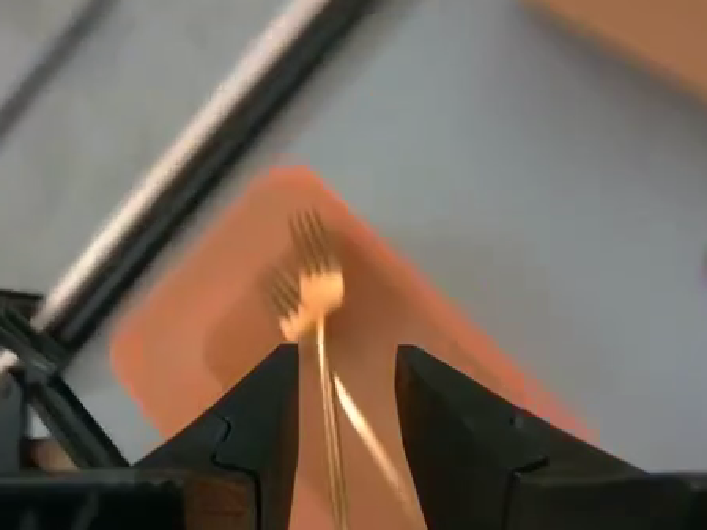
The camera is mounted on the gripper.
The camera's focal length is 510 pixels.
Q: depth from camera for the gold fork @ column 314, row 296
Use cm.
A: approx. 25.5 cm
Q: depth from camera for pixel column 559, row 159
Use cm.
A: approx. 25.9 cm
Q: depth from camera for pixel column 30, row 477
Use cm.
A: approx. 3.2 cm
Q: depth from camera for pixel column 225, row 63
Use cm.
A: approx. 123.8 cm
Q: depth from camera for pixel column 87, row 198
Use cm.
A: approx. 126.2 cm
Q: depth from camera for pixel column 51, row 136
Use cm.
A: approx. 131.1 cm
